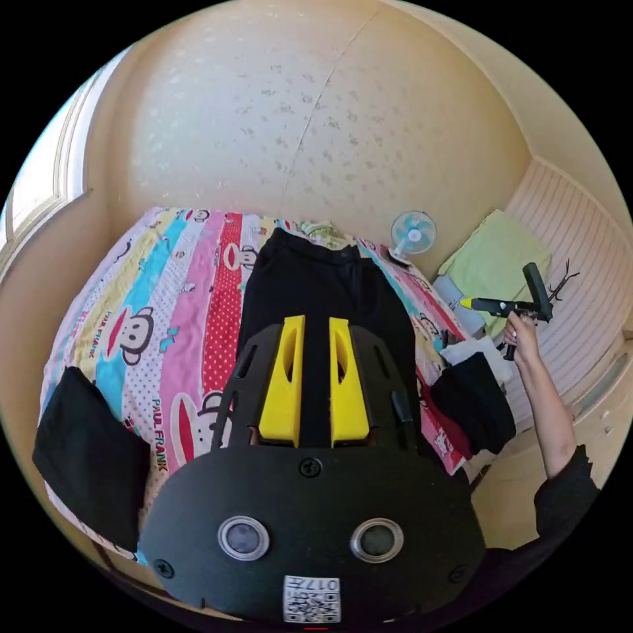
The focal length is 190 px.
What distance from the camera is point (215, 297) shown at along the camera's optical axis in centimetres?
56.6

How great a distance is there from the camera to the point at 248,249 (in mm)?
814

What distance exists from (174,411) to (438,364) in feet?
3.149

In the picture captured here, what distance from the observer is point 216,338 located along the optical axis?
473 mm

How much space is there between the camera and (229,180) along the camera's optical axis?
0.918 metres

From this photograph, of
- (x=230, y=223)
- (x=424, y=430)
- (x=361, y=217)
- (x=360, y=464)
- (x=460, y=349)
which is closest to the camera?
(x=360, y=464)

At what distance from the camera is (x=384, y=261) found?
1.329 m

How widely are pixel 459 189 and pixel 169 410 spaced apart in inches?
94.54

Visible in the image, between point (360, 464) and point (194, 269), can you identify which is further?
point (194, 269)

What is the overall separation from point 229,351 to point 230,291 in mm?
247

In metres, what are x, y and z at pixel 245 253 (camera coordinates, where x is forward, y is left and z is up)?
(0.785, 0.345, 0.316)

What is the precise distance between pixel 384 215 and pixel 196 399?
66.13 inches

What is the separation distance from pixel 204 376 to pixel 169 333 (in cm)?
17.8

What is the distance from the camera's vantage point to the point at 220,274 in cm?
64.4

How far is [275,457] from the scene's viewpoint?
48 millimetres

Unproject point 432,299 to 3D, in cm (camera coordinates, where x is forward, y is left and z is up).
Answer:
(118.2, -80.3, 16.3)

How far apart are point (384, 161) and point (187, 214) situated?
55.43 inches

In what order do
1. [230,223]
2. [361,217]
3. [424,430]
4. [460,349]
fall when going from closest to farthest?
1. [424,430]
2. [460,349]
3. [230,223]
4. [361,217]

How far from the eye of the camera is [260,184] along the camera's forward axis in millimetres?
994

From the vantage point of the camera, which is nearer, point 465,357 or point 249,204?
point 465,357

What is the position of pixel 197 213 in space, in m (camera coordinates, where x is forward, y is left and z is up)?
(0.921, 0.793, 0.701)

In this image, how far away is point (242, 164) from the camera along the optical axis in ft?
2.834
